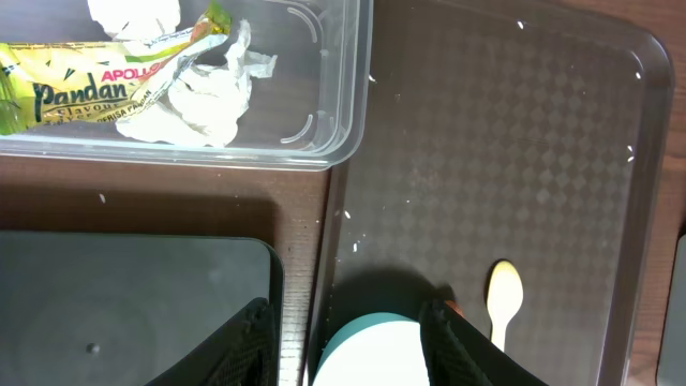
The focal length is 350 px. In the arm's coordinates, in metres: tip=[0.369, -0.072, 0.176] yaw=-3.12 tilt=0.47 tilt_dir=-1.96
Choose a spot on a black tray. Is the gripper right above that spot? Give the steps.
Black tray: pixel (501, 169)
Spot straight below the gripper: (297, 230)
Error right in the image: about 0.175 m
Error up in the image: about 0.050 m
Image right, in the arm's axes = (cos(yaw), sin(yaw)) = (cos(-3.12), sin(-3.12)) = (-1.000, -0.022)
Image up, in the arm's axes = (-sin(yaw), cos(yaw)) = (0.022, -1.000)
Move = error right * image right + error up * image up = 0.175 * (-1.000, -0.022) + 0.050 * (0.022, -1.000) = (-0.174, -0.054) m
Goal = tip + move = (0.369, -0.072) + (-0.174, -0.054) = (0.195, -0.126) m
Distance to move = sqrt((-0.174)^2 + (-0.054)^2) = 0.182 m
Lined up (within 0.02 m)? 0.182 >= 0.02, so no
